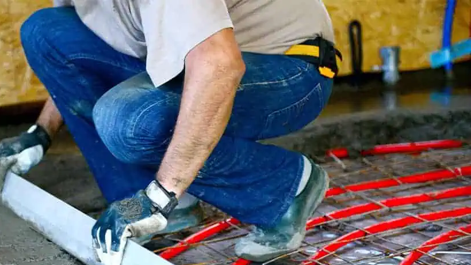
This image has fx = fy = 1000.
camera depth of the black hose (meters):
4.53
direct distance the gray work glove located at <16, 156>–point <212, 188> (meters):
0.57
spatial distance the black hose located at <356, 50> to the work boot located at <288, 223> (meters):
2.22
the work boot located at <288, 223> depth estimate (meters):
2.50
